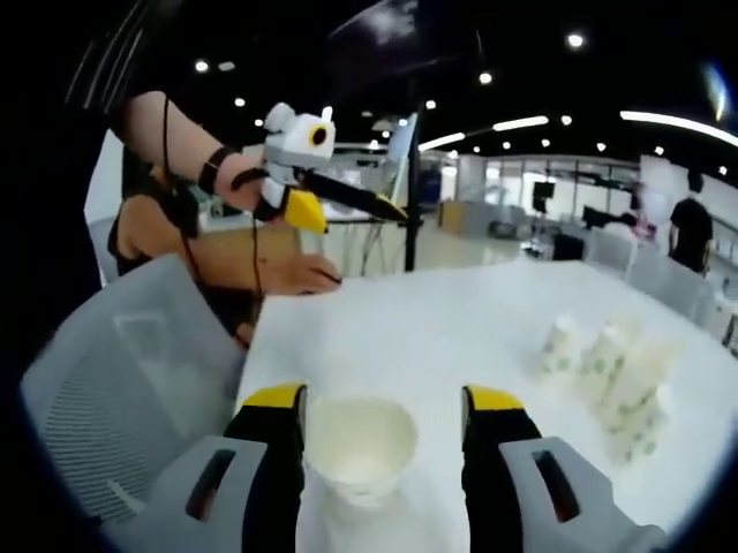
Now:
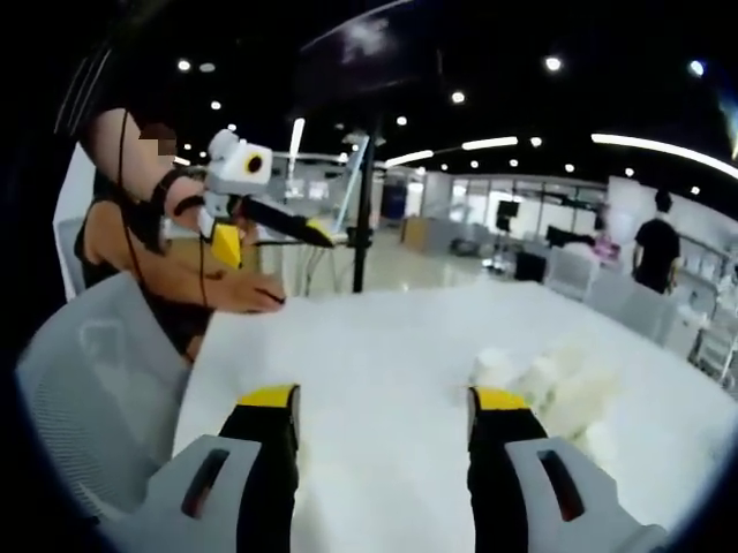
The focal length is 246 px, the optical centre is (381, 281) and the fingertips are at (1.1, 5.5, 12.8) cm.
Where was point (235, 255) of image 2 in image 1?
[319, 219]
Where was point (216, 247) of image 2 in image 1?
[292, 213]
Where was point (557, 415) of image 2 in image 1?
[628, 380]
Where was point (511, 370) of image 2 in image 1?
[582, 338]
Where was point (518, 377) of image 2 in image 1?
[591, 344]
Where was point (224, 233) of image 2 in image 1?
[301, 198]
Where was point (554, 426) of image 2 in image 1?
[622, 394]
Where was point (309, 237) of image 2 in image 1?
[379, 211]
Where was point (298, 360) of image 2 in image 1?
[357, 341]
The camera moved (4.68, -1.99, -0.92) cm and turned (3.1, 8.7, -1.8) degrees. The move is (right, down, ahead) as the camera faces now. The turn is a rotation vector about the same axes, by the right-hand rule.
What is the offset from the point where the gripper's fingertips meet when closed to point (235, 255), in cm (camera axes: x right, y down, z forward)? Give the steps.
Match in image 1: (319, 219)
Lens distortion: too large to triangulate
Depth ≈ 18.1 cm
Right of the camera ≈ -12.3 cm
Down from the camera ≈ -2.2 cm
From the fingertips = (right, down, depth) - fingertips = (-12.3, -2.2, 18.1) - (1.1, 5.5, 12.8) = (-13.4, -7.7, 5.3) cm
If I closed now, would that point be between the fingertips? no
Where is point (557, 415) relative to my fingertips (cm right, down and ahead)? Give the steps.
Match in image 1: (628, 380)
Lens distortion: too large to triangulate
Depth ≈ 18.1 cm
Right of the camera ≈ 18.7 cm
Down from the camera ≈ 14.3 cm
From the fingertips = (right, down, depth) - fingertips = (18.7, 14.3, 18.1) - (1.1, 5.5, 12.8) = (17.6, 8.8, 5.3) cm
If I closed now, would that point be between the fingertips? no
